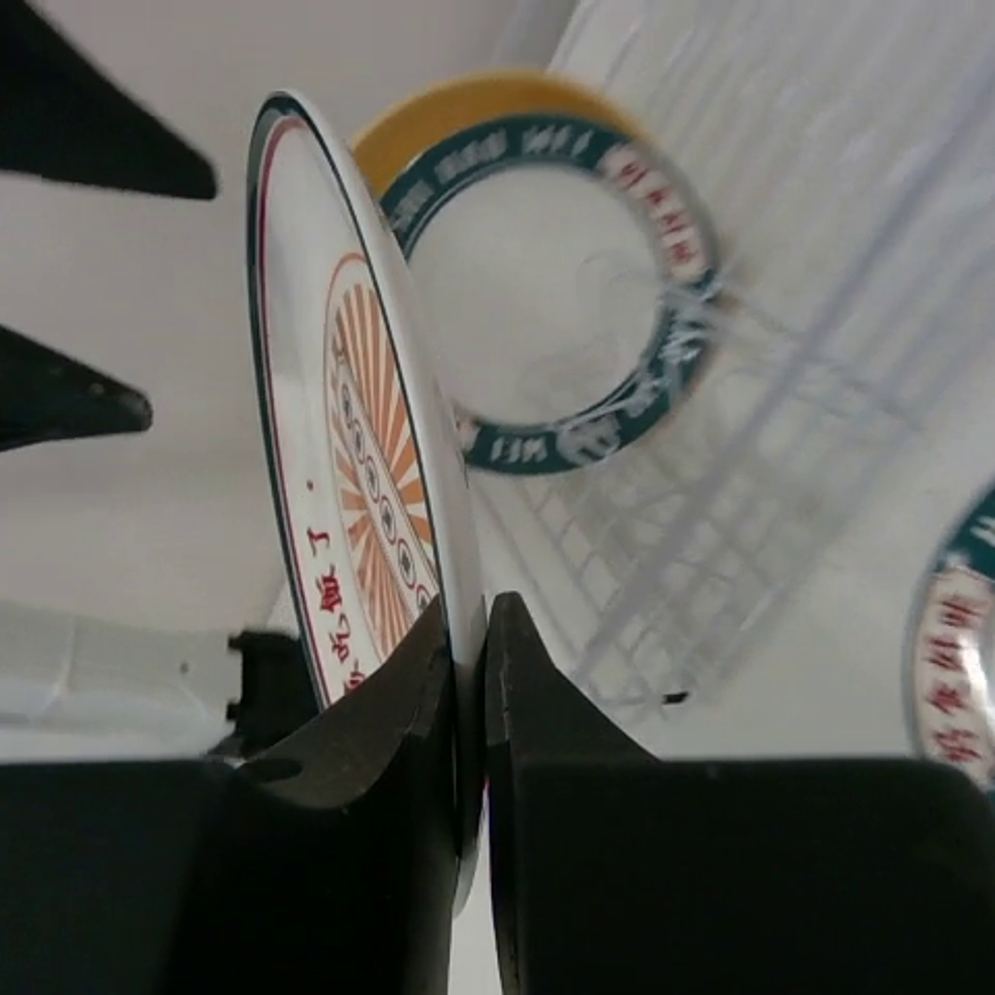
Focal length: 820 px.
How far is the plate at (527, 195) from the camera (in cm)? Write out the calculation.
True span ≈ 19.1 cm
Opposite edges: (491, 74), (626, 444)
Span in the image = sqrt((626 - 491)^2 + (444 - 74)^2) = 394 px
Distance from the camera = focal length * true span / span in the image = 820 * 19.1 / 394 = 39.8 cm
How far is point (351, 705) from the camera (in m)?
0.092
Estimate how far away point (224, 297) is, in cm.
71.5
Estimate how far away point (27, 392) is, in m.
0.202
